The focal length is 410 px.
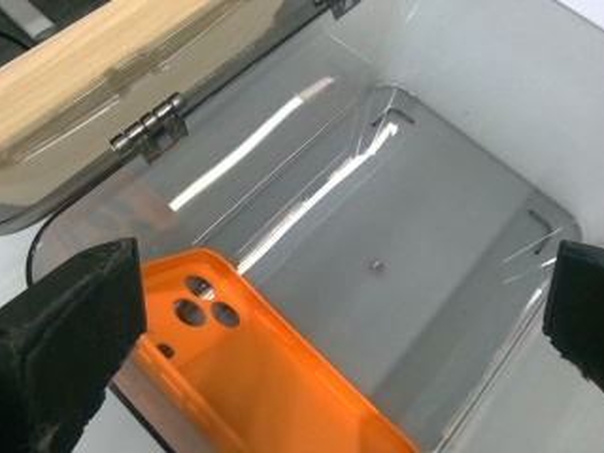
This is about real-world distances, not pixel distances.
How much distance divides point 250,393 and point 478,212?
16.8cm

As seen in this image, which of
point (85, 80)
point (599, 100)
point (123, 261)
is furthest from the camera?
point (85, 80)

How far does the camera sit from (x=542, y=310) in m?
0.229

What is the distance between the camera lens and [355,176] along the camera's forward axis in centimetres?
25.2

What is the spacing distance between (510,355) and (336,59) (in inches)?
8.44

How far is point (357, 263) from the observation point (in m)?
0.232

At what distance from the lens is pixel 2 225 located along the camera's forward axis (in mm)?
137

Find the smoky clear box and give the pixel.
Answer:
[472,178]

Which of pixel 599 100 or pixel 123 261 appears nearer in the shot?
pixel 123 261

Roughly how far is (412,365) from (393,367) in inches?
0.40

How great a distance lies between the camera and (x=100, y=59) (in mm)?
299

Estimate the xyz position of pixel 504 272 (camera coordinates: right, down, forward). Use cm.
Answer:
(11.8, 2.7, 23.6)

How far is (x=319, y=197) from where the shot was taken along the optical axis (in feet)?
0.805

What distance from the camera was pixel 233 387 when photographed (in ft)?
0.633

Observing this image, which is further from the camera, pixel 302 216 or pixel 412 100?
pixel 412 100

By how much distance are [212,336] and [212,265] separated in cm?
3.6

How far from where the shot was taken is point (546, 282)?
23.5 cm

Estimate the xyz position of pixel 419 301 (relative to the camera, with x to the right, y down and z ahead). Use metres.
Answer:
(0.066, 0.041, 0.227)
